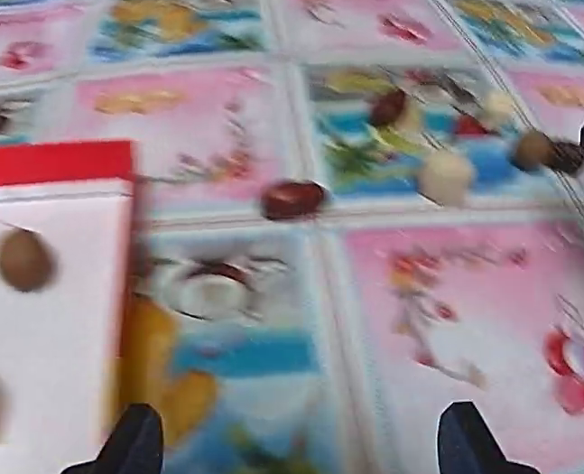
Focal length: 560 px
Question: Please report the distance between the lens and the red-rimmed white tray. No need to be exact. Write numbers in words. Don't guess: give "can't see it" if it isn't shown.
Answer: Twenty-three centimetres

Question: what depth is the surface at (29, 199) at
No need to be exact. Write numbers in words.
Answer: Twenty-five centimetres

